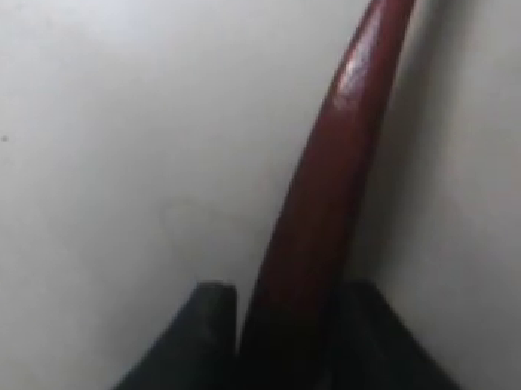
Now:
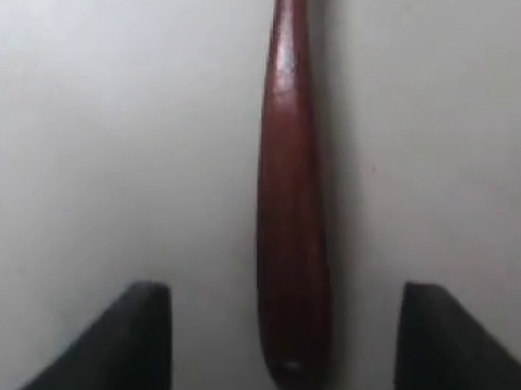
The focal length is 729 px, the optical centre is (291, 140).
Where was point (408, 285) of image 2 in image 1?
on the gripper
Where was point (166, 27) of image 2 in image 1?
out of view
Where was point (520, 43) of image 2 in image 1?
out of view
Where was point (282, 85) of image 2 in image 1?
moved
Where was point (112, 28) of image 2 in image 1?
out of view
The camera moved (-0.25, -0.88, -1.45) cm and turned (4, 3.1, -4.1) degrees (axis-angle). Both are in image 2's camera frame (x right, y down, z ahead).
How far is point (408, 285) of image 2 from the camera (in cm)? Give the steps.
Same point in image 1: it moves with the camera, so can't triangulate
Depth by eye ~ 11.6 cm
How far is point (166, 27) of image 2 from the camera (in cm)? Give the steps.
Same point in image 1: out of view, so can't triangulate
Depth by eye ~ 17.2 cm
